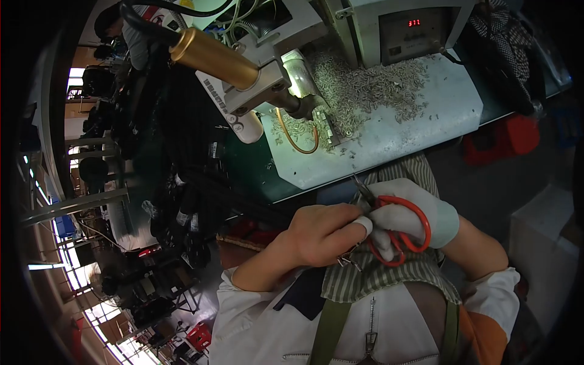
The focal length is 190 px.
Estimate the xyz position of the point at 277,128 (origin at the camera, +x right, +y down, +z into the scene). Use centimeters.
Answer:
(-4.7, -9.9, 31.9)

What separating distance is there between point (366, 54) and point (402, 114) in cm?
10.5

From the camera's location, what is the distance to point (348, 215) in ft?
0.549

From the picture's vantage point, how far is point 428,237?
14.2 cm

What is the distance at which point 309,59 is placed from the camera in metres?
0.277

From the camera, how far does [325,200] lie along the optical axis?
48.3 cm

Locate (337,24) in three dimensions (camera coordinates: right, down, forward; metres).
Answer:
(0.038, -0.179, 0.150)

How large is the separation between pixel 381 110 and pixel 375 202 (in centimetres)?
15.3

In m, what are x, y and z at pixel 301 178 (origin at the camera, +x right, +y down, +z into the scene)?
(-0.004, -0.009, 0.316)

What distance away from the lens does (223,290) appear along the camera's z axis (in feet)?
0.993

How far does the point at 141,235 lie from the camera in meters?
0.698

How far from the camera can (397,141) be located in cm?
25.0

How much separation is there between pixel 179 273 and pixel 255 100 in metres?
2.163

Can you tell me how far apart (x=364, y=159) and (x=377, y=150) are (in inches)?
0.99

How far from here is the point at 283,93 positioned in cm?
12.2

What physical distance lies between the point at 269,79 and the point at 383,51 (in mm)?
231

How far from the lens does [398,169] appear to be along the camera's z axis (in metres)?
0.424
